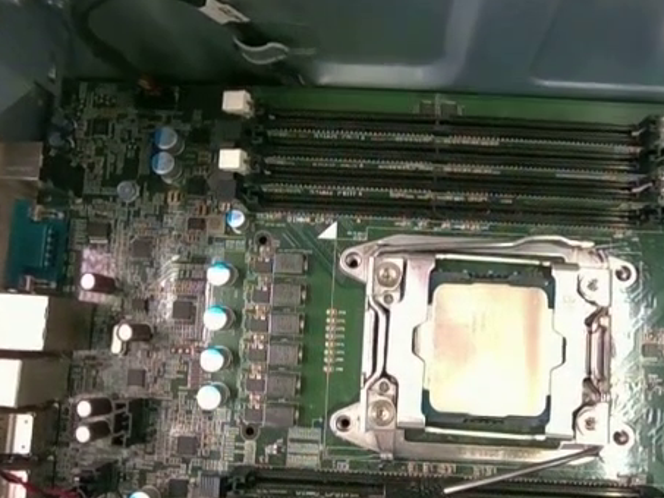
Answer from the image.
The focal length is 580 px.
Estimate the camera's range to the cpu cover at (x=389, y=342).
19.3 cm

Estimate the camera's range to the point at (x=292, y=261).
19.9 cm

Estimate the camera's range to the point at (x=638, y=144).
19.7 cm

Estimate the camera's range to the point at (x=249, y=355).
20.0 cm

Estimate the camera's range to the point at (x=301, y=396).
19.8 cm

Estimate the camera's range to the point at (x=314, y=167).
20.6 cm

